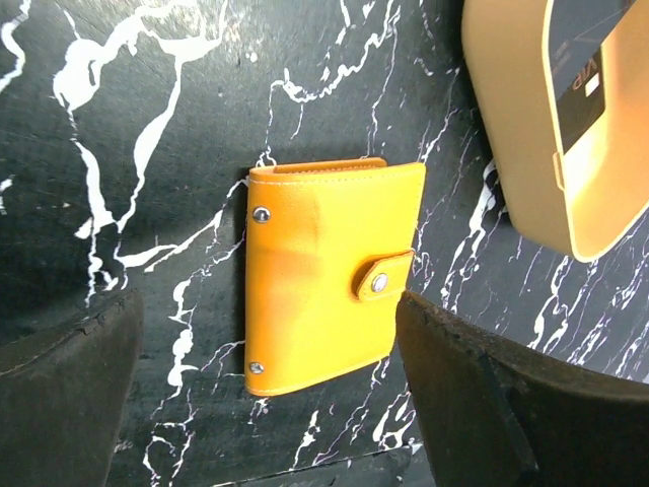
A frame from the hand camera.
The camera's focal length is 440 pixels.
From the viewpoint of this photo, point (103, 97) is 12.9 centimeters away.
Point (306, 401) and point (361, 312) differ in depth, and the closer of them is point (361, 312).
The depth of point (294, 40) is 15.9 centimeters.
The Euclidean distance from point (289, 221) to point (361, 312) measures 6.5 centimeters.
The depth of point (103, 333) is 10.8 centimeters.
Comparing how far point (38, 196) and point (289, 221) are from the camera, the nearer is point (38, 196).
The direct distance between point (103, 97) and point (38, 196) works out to 3.7 centimeters.
